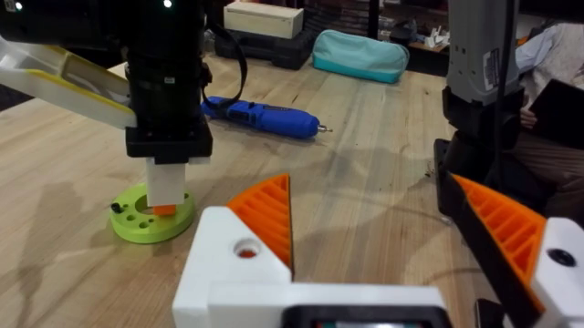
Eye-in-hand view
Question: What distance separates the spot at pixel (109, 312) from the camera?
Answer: About 28.6 cm.

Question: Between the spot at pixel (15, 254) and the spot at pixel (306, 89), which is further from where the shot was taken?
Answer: The spot at pixel (306, 89).

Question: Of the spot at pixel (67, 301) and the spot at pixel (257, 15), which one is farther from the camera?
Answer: The spot at pixel (257, 15).

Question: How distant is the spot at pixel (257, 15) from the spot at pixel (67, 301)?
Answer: About 74.1 cm.

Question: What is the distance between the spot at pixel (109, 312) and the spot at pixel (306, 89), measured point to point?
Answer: About 57.4 cm.

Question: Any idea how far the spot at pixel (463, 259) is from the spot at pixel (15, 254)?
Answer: About 46.4 cm.

